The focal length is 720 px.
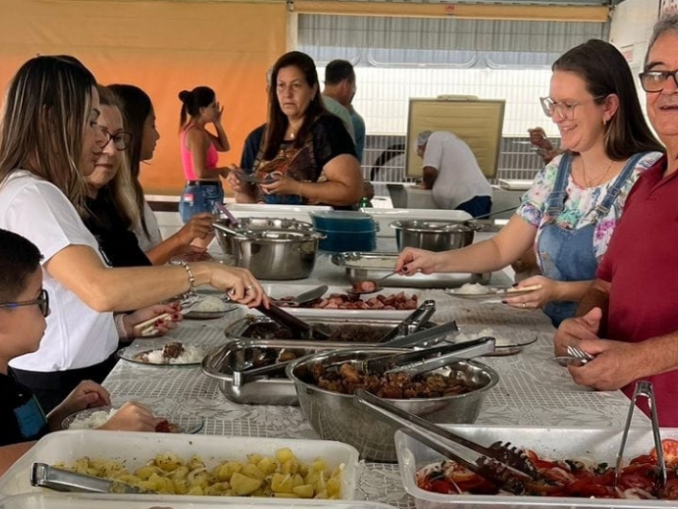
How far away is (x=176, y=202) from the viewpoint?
634 centimetres

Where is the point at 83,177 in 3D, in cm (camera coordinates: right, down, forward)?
(-64, -19, 180)

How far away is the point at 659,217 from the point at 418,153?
458cm

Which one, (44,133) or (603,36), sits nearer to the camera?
(44,133)

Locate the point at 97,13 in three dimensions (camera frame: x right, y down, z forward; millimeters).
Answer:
(-2094, -2082, 6206)

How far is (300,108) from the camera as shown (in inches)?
135

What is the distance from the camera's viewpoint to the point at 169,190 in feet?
21.4

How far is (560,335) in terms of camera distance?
1.73m

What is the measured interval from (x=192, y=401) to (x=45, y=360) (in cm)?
48

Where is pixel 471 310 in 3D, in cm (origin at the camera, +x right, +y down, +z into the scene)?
(44, 18, 235)

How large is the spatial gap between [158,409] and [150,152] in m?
1.61

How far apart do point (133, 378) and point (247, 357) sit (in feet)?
0.87

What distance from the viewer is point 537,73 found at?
21.3 feet

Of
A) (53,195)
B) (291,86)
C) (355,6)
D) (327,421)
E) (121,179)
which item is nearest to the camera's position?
(327,421)

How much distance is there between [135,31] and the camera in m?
6.25

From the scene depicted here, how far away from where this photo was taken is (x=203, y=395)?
5.10 ft

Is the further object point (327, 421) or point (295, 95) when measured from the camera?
point (295, 95)

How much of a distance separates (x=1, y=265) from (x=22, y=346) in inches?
6.4

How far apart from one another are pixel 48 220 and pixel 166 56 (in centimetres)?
507

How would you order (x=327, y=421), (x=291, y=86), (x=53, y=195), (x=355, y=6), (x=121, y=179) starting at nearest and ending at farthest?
(x=327, y=421), (x=53, y=195), (x=121, y=179), (x=291, y=86), (x=355, y=6)

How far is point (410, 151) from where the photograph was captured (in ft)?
21.3

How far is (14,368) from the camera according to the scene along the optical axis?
5.85 ft

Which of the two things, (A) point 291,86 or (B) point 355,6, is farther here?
(B) point 355,6
